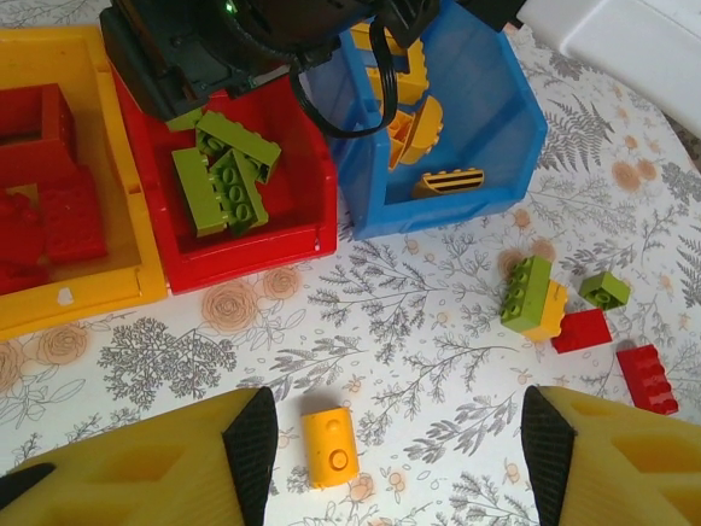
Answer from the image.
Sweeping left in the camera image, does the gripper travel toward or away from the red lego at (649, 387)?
Away from
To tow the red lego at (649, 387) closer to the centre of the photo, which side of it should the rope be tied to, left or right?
Left
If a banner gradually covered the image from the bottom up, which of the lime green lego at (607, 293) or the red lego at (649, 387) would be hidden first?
The red lego
